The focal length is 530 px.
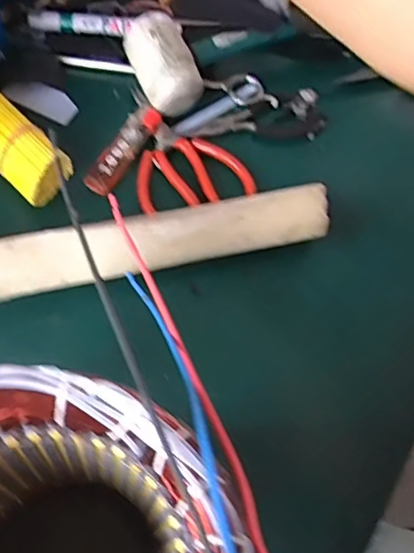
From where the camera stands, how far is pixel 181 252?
398 millimetres

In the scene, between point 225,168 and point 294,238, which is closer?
point 294,238

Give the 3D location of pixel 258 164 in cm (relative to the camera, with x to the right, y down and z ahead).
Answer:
(4.4, -9.6, 50.0)

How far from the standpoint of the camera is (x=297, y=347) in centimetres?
43.5

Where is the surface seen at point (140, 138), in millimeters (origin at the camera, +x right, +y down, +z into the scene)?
(-57, -111, 460)

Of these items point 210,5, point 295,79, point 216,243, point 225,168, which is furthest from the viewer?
point 295,79

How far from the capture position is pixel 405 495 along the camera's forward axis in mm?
1072

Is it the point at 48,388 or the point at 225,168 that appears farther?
the point at 225,168

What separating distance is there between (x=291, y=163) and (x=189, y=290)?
0.541 ft

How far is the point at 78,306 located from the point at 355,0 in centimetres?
24.4

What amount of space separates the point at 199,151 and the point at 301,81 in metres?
0.164

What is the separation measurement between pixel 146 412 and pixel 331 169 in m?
0.369

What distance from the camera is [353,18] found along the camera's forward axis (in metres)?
0.309

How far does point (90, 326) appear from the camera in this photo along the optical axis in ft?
1.258

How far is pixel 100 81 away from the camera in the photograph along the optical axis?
0.501 m

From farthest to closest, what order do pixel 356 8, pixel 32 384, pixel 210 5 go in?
pixel 210 5 > pixel 356 8 > pixel 32 384

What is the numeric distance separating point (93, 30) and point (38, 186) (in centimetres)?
19.3

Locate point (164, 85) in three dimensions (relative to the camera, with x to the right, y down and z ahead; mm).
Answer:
(-37, -154, 467)

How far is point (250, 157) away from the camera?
498mm

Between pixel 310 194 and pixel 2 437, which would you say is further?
pixel 310 194

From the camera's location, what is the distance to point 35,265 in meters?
0.367

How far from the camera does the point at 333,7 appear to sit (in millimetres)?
311

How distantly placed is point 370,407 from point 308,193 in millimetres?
176
